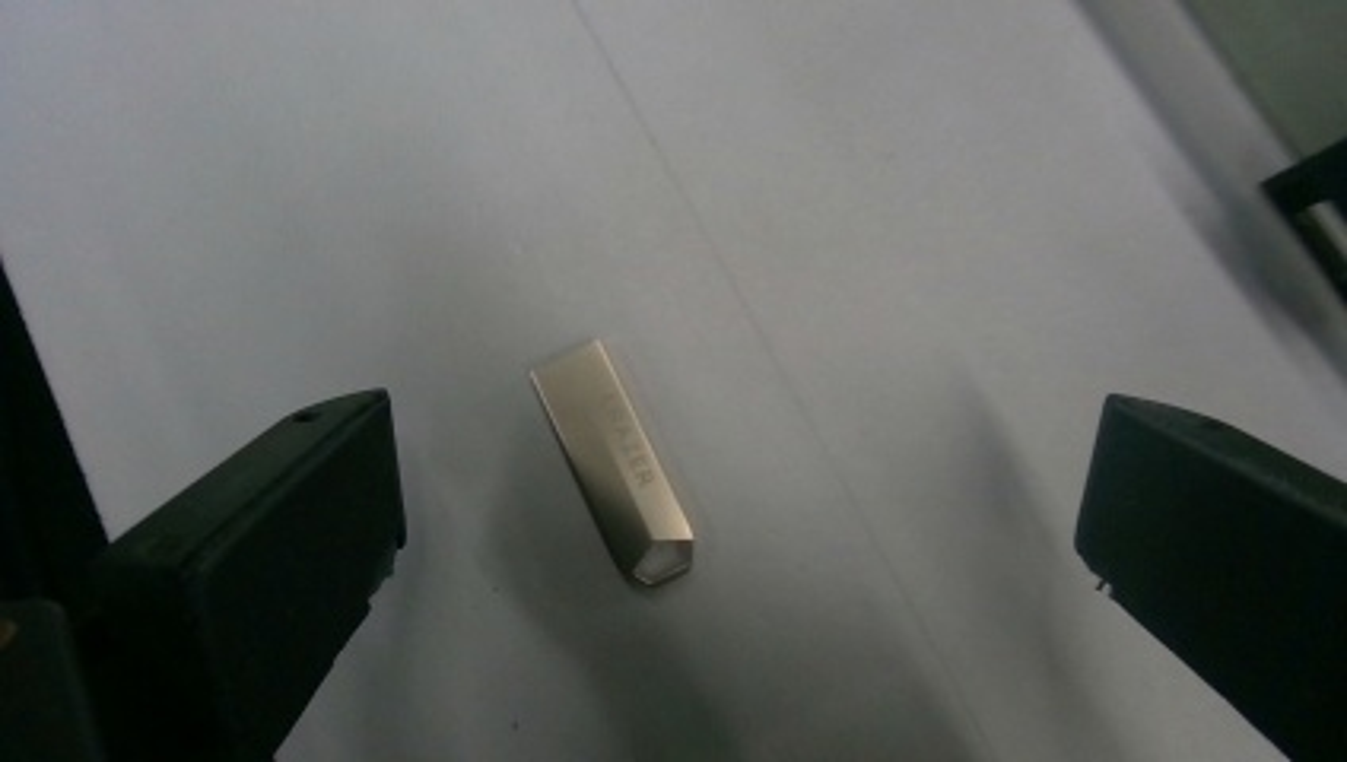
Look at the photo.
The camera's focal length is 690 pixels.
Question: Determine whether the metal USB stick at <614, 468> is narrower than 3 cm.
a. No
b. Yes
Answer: b.

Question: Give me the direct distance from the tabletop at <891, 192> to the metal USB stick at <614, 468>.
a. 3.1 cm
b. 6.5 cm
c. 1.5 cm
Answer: b.

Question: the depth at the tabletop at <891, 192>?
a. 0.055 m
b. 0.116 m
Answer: b.

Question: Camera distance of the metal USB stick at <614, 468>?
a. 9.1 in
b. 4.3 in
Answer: b.

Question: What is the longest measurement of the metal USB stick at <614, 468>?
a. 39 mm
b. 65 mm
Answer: a.

